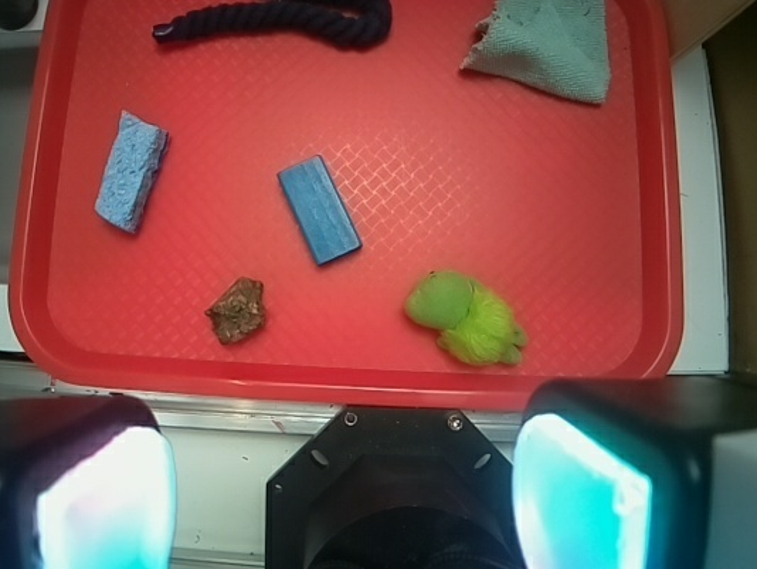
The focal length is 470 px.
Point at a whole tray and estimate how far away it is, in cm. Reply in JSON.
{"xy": [366, 149], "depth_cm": 30.1}
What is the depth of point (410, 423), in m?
0.261
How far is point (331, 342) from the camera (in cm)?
29.1
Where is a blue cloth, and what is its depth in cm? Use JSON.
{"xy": [547, 37], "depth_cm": 29.1}
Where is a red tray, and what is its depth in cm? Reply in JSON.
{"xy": [366, 349], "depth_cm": 28.9}
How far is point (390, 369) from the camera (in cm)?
28.7
